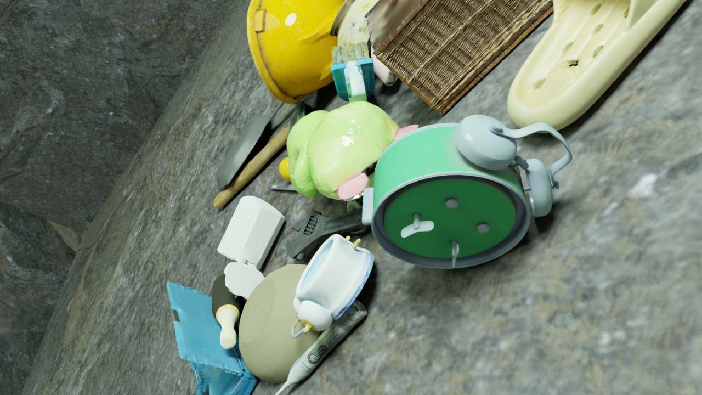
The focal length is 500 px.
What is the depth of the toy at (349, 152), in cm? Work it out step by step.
Edges: (292, 127), (417, 127)
True size ≈ 15.5 cm
Size in pixels = 417 − 292 = 125 px
Distance from the camera = focal length × true size ÷ size in pixels = 500 × 15.5 ÷ 125 = 62.0 cm
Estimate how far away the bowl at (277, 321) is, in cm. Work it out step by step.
Edges: (280, 267), (280, 383)
True size ≈ 14.5 cm
Size in pixels = 383 − 267 = 116 px
Distance from the camera = focal length × true size ÷ size in pixels = 500 × 14.5 ÷ 116 = 62.5 cm
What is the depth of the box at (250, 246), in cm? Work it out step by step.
Edges: (265, 200), (232, 293)
True size ≈ 14.8 cm
Size in pixels = √((265 − 232)² + (293 − 200)²) = 99 px
Distance from the camera = focal length × true size ÷ size in pixels = 500 × 14.8 ÷ 99 = 74.7 cm
